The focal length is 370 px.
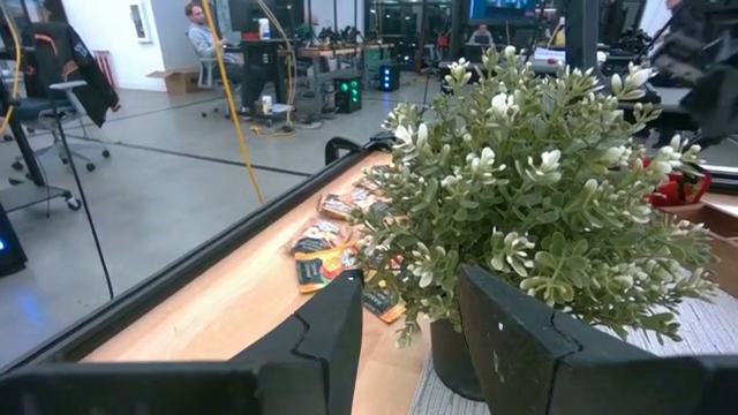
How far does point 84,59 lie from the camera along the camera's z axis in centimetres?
308.5

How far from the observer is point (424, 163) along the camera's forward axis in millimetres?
171

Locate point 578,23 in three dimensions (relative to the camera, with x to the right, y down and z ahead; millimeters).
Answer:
(363, -330, 650)

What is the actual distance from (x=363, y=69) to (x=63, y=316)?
497.6cm

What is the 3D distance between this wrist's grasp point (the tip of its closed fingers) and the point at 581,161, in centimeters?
11.2

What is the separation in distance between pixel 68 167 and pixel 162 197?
1.14m

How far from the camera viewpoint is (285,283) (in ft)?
1.27

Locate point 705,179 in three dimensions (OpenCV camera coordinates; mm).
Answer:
(413, -39, 458)

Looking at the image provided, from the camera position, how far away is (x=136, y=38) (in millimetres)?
5644

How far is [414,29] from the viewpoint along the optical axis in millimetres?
5509

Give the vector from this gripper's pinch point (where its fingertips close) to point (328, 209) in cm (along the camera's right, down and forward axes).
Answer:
(-7.1, -2.2, 40.7)

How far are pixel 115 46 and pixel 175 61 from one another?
863 mm

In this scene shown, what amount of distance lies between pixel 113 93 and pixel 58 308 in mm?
2390

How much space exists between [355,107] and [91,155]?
10.355 feet

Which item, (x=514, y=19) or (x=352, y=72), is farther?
(x=352, y=72)

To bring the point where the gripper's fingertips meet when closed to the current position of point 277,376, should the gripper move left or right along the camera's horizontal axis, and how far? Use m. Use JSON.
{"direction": "left", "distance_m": 0.020}

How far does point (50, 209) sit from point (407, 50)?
4816mm

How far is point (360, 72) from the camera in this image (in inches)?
220.22

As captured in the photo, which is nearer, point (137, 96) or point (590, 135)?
point (590, 135)

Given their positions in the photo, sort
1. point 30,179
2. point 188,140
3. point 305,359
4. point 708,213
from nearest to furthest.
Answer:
point 305,359 < point 708,213 < point 30,179 < point 188,140

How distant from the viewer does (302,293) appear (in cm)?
37.2

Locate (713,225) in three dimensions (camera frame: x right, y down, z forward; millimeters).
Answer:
(411, 17, 444)

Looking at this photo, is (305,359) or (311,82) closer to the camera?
(305,359)

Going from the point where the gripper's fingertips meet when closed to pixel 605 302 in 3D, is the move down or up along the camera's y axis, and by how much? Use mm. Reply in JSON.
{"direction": "down", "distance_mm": 23}

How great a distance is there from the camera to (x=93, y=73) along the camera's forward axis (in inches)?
123.20

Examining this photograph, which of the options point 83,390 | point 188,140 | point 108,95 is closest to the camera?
point 83,390

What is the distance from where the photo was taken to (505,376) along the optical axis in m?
0.07
